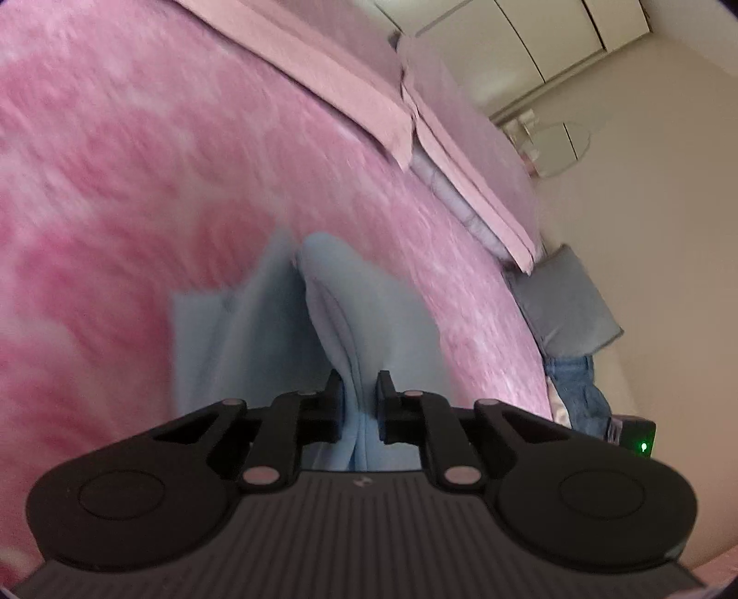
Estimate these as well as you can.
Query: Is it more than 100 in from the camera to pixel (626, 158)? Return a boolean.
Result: false
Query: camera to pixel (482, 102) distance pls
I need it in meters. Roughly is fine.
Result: about 1.74 m
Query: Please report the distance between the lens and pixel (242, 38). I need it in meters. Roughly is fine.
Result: about 0.36 m
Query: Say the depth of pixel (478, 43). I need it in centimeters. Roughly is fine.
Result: about 142 cm
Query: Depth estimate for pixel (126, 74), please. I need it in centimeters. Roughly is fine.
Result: about 20 cm
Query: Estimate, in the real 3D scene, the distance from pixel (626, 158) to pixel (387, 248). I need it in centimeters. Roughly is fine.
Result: about 163 cm
